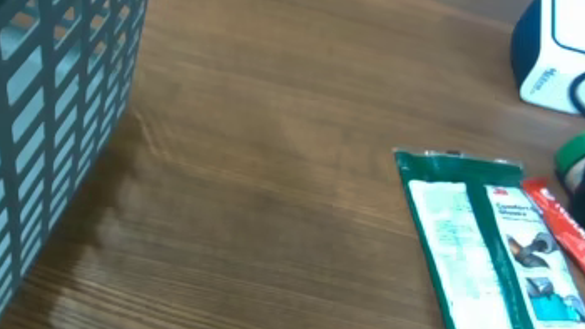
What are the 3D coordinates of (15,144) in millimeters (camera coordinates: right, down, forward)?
(-122, -9, 227)

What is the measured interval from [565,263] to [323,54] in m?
0.310

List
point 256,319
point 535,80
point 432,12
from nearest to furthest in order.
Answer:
1. point 256,319
2. point 535,80
3. point 432,12

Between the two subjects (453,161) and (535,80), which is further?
(535,80)

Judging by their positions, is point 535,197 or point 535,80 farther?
point 535,80

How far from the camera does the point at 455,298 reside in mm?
440

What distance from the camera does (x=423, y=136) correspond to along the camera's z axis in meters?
0.565

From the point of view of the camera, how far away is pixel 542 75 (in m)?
0.621

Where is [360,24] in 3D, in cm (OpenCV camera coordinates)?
(7.7, -16.4, 66.0)

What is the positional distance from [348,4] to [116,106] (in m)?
0.381

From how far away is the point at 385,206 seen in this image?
1.615ft

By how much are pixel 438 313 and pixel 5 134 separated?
350 mm

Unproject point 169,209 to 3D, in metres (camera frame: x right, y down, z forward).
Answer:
(-0.099, 0.037, 0.429)

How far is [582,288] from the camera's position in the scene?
0.493 metres

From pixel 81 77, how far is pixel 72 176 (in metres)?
0.110

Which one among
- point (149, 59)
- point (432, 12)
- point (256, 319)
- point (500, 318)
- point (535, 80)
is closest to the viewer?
point (256, 319)

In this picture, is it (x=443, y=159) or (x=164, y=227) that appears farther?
(x=443, y=159)

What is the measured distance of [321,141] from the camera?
52.2 cm

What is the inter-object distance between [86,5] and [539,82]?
1.735 ft

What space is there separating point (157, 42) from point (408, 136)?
0.270 metres

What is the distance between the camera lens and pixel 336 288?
427 millimetres

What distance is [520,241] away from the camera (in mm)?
490

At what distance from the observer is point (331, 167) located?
0.504 m
